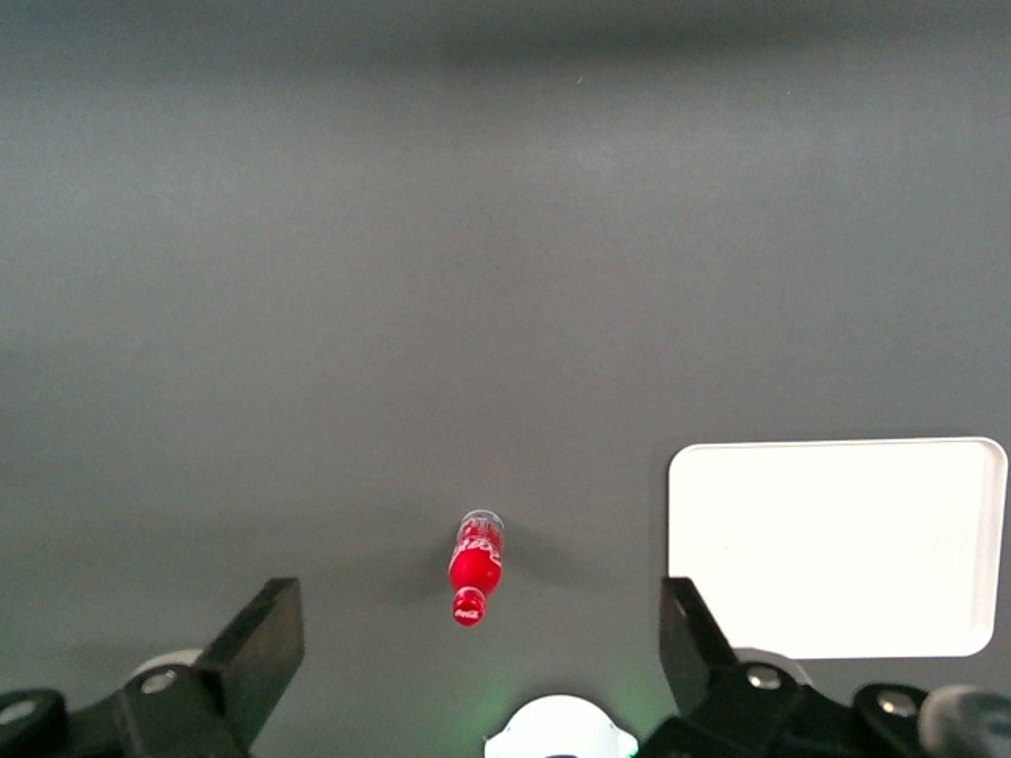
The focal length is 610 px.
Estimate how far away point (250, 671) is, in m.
0.116
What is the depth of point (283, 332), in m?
0.685
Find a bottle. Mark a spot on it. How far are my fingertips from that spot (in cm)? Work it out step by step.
Where the fingertips would meet: pixel (474, 589), depth ≈ 15.5 cm
Bottle: pixel (473, 567), depth ≈ 58.6 cm
Ahead = object depth - fingertip depth = 58.6 - 15.5 = 43.1 cm
Right of the fingertips ≈ -2.8 cm
Down from the fingertips ≈ 12.8 cm
Distance = sqrt(ahead^2 + right^2 + down^2) = sqrt(43.1^2 + (-2.8)^2 + 12.8^2) = 45.0 cm
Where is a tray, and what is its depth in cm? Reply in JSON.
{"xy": [833, 544], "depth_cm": 70.5}
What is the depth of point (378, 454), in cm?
70.2
